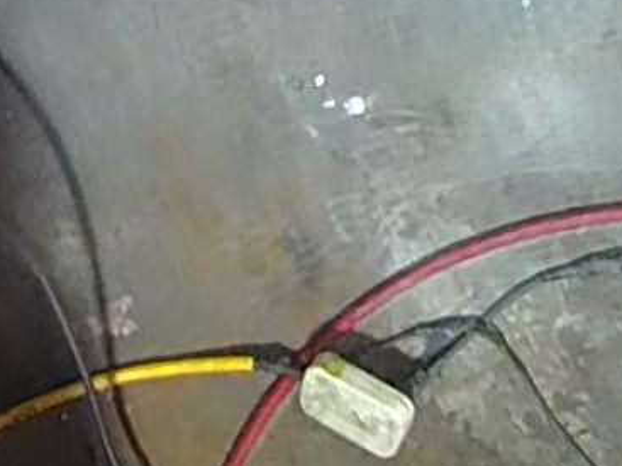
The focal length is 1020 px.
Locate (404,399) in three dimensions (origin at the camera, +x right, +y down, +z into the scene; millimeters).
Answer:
(66, 118, 729)

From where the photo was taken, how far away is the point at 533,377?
0.795 metres

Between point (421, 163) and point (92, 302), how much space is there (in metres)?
0.284

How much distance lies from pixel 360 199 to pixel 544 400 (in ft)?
0.694

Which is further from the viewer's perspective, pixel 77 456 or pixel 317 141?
pixel 317 141

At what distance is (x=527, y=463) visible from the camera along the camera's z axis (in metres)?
0.775

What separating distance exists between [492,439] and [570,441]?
5.8 cm

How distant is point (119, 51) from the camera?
85.2 cm

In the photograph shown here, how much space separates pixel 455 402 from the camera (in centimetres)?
78.2

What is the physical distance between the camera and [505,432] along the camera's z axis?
77.9 cm

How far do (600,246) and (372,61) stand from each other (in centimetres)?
23.6

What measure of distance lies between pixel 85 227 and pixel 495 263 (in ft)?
1.070

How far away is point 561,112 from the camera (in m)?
0.842

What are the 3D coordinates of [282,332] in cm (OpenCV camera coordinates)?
(-2.2, 7.7, 77.9)

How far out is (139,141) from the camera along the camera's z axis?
0.834 metres

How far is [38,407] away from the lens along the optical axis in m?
0.764

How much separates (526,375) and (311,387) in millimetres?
173

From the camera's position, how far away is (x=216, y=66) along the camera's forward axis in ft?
2.798

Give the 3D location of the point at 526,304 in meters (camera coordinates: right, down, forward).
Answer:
(0.168, 0.056, 0.807)
